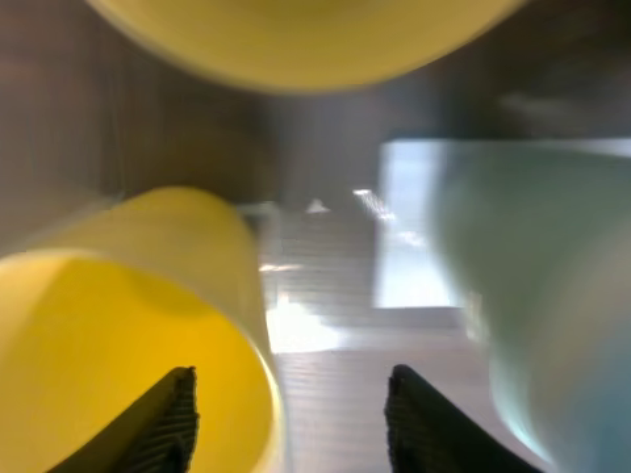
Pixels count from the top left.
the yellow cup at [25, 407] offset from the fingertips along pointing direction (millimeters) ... 12
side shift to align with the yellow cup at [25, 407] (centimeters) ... left 7
